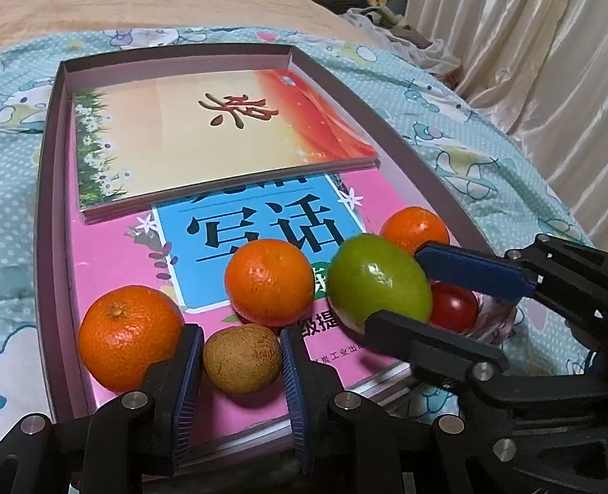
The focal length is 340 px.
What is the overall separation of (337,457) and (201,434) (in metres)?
0.069

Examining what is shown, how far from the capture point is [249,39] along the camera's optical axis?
358 millimetres

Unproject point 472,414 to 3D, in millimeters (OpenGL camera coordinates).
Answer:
(54, -50, -87)

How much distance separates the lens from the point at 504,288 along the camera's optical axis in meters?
0.135

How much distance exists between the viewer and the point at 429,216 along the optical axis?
17.4 cm

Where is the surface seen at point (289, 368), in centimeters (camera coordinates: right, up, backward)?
(-0.4, -3.7, -10.0)

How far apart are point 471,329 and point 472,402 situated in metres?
0.077

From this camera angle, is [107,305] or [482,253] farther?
[482,253]

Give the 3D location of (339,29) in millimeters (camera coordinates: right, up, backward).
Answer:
(80, 394, -536)

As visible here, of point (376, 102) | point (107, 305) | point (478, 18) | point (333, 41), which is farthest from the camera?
point (478, 18)

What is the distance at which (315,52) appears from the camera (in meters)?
0.375

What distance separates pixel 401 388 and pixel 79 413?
0.125 meters

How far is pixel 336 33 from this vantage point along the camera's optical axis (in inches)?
19.83

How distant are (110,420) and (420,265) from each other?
0.142 meters

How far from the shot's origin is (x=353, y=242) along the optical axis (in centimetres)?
15.2

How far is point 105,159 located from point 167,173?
4.1 cm

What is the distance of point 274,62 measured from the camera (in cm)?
30.0

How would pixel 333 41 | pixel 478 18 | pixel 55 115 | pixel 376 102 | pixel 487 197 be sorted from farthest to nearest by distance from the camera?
pixel 478 18 → pixel 333 41 → pixel 376 102 → pixel 487 197 → pixel 55 115

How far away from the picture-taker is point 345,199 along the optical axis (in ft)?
0.715

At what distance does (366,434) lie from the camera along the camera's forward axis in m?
0.069

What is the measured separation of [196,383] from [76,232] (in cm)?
11.1

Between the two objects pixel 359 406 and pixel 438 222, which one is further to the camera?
pixel 438 222
